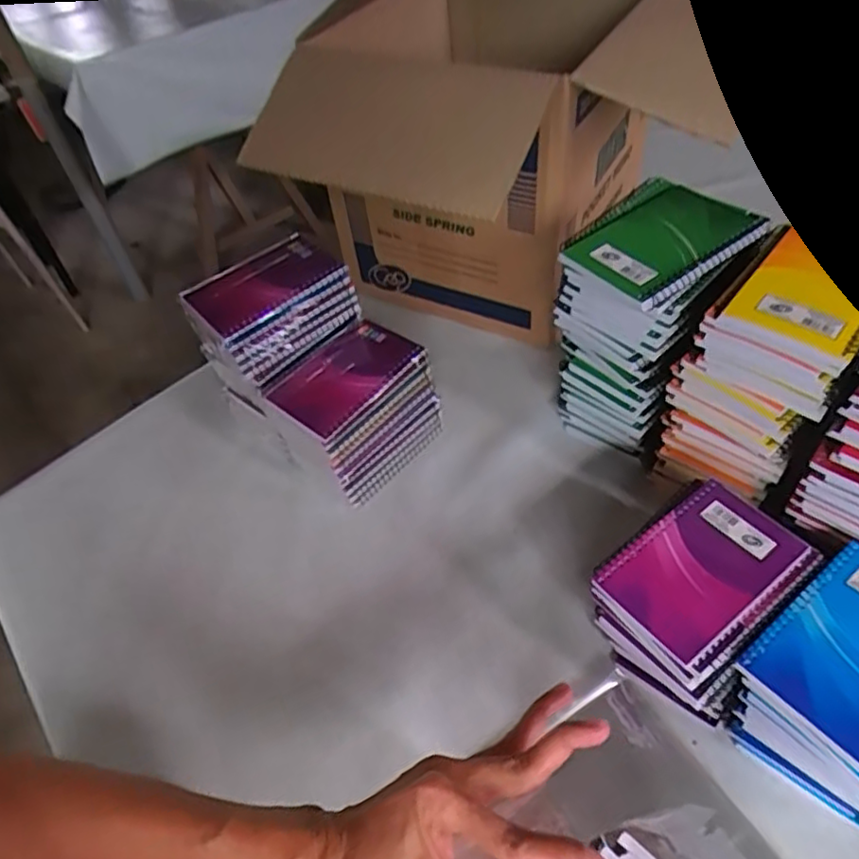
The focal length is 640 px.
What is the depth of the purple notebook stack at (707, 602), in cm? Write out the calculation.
Edges: (749, 503), (636, 677)
Actual size: about 15.4 cm
Size in pixels = sqrt((749 - 636)^2 + (677 - 503)^2) = 207 px
Distance from the camera = focal length * actual size / size in pixels = 640 * 15.4 / 207 = 47.6 cm
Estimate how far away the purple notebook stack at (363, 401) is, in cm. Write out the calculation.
Edges: (298, 455), (425, 349)
Actual size: about 16.0 cm
Size in pixels = sqrt((425 - 298)^2 + (455 - 349)^2) = 165 px
Distance from the camera = focal length * actual size / size in pixels = 640 * 16.0 / 165 = 62.1 cm
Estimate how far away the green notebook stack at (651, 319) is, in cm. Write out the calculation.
Edges: (693, 189), (570, 428)
Actual size: about 24.0 cm
Size in pixels = sqrt((693 - 570)^2 + (428 - 189)^2) = 269 px
Distance from the camera = focal length * actual size / size in pixels = 640 * 24.0 / 269 = 57.1 cm
